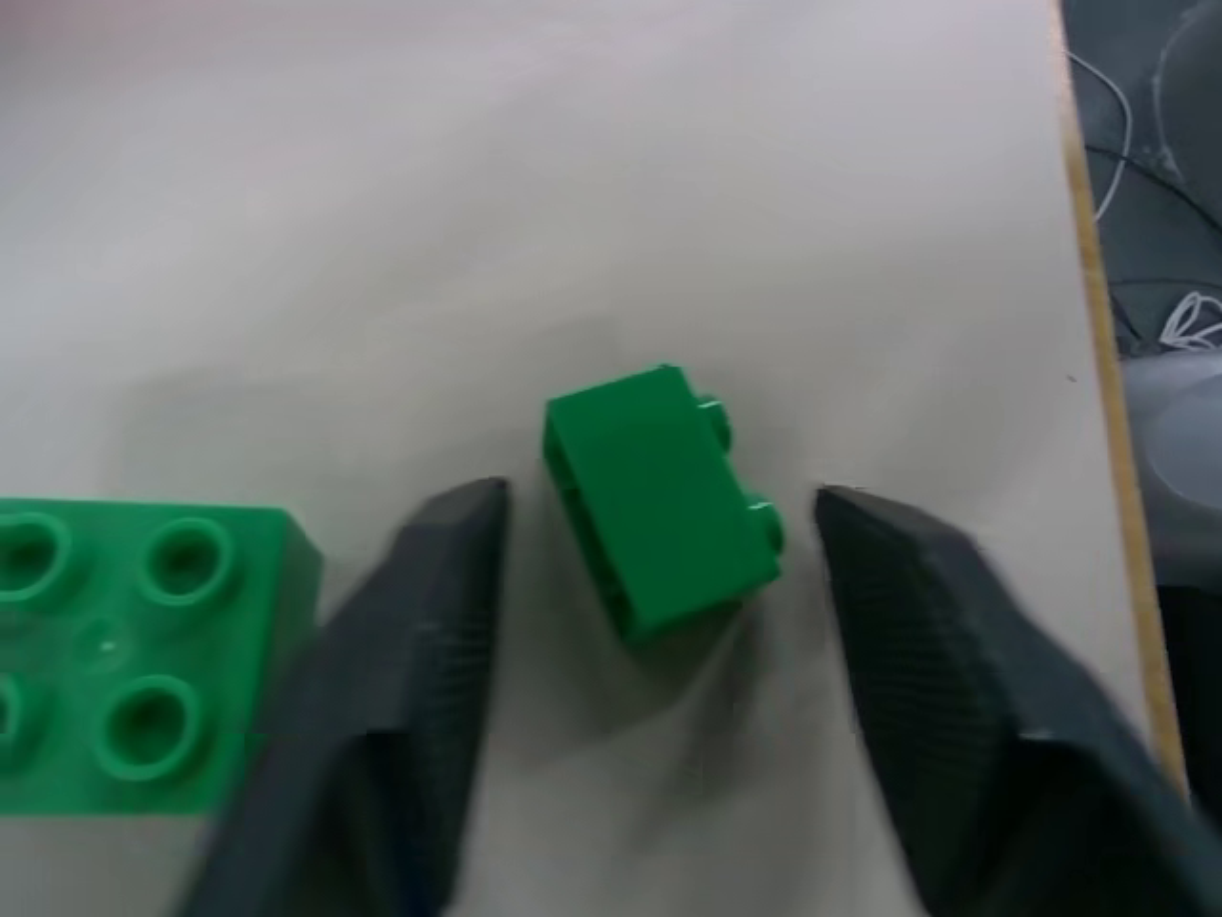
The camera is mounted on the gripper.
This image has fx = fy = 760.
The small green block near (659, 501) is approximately 0.022 m in width.
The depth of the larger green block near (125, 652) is 0.077 m.
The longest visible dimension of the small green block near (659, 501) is 0.032 m.
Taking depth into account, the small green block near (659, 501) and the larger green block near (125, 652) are 0.060 m apart.
